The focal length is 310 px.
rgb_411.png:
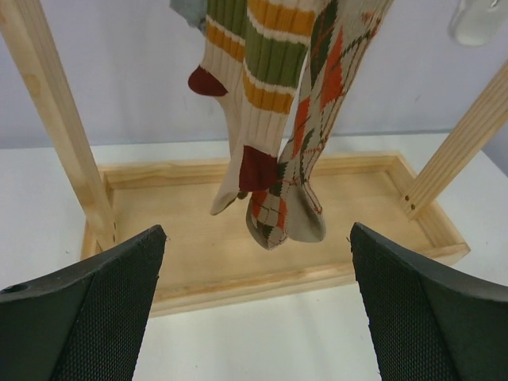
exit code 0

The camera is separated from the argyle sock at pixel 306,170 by 232 mm.
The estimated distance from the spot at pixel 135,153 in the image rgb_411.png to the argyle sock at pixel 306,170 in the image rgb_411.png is 453 mm.
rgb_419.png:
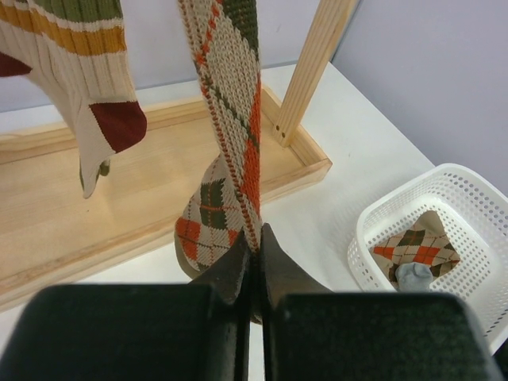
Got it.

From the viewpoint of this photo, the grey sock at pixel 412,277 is 487 mm away.
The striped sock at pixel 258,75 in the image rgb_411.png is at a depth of 232 mm.
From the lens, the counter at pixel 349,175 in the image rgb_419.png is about 634 mm away.
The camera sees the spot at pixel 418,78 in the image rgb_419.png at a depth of 741 mm.
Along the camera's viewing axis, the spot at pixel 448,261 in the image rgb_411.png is 500 mm out.
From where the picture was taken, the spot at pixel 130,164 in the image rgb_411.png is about 504 mm away.
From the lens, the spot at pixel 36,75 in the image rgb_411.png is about 233 mm away.
